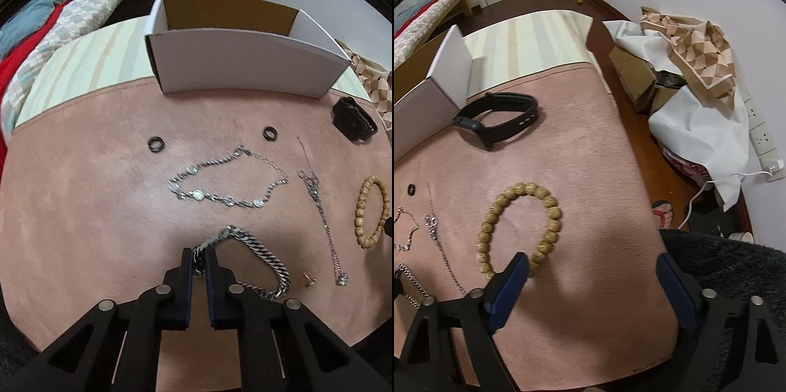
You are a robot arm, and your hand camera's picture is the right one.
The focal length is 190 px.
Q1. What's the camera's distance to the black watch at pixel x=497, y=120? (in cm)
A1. 15.3 centimeters

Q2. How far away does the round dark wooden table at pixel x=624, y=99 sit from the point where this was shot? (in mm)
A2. 676 millimeters

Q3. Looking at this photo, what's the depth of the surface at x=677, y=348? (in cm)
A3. 12.2 centimeters

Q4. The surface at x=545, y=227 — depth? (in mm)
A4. 139 millimeters

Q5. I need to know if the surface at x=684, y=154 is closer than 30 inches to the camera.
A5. Yep

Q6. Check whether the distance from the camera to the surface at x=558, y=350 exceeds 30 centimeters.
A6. Nope

